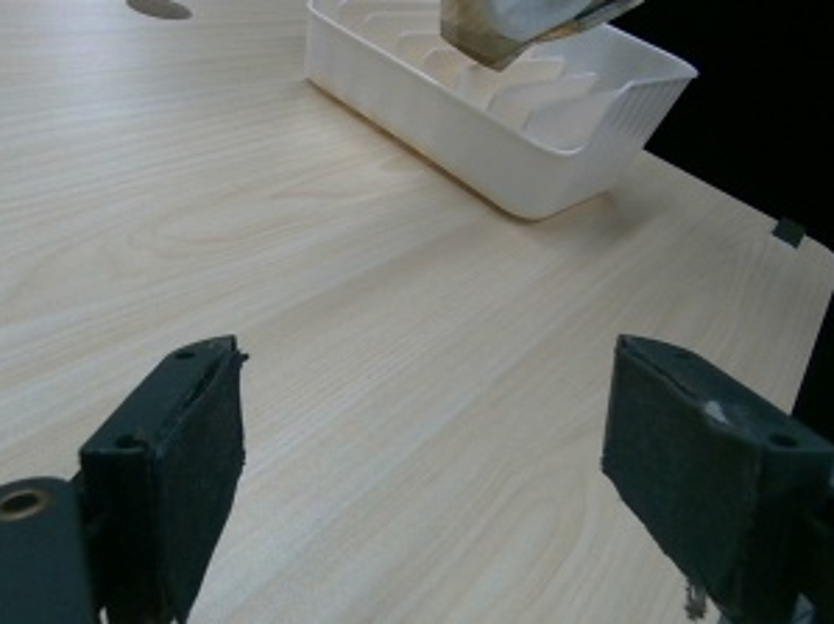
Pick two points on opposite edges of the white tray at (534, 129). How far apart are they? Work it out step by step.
Actual size: about 21.6 cm
Opposite edges: (322, 87), (647, 133)
Size in pixels = sqrt((647 - 322)^2 + (133 - 87)^2) = 328 px
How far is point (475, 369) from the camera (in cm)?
25.9
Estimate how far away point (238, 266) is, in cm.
26.8
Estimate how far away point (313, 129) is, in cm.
38.9
